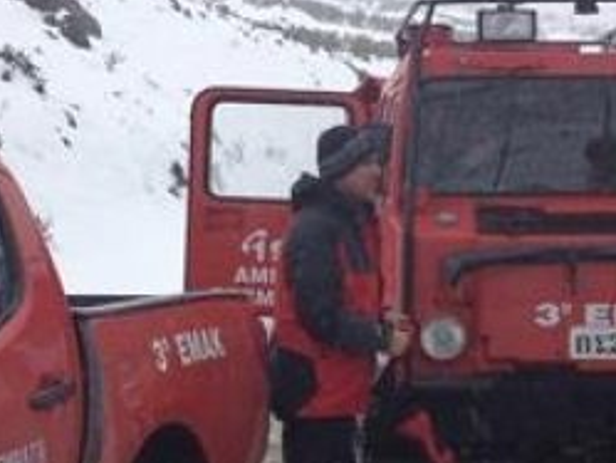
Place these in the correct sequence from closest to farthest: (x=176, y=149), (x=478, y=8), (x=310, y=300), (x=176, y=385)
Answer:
(x=176, y=385)
(x=310, y=300)
(x=478, y=8)
(x=176, y=149)

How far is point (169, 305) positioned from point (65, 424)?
845 mm

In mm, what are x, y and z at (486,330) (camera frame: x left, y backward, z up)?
(-730, -6494, -405)

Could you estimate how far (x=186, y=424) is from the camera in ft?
15.8

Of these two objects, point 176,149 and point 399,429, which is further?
point 176,149

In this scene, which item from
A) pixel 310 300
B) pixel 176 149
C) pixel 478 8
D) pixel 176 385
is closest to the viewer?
pixel 176 385

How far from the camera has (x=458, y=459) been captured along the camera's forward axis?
6412 millimetres

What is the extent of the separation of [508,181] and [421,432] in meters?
1.35

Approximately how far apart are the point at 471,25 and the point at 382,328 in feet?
8.61

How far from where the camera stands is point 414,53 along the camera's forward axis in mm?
7302

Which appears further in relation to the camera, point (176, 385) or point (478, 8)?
point (478, 8)

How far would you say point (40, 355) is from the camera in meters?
4.09

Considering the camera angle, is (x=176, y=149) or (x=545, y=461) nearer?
(x=545, y=461)

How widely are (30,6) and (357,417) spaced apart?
29159 mm

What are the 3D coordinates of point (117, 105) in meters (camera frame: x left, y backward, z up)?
(3.51, -29.45, 2.32)

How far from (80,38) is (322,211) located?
28.7 metres

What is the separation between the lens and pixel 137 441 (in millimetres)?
4438

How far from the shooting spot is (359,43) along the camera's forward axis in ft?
226

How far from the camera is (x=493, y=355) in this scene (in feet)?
21.3

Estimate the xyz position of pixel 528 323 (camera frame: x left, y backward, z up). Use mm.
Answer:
(-898, -6463, -373)

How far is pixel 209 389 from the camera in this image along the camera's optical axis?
501 centimetres

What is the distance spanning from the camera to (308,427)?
227 inches

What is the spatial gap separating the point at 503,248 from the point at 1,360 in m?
3.02
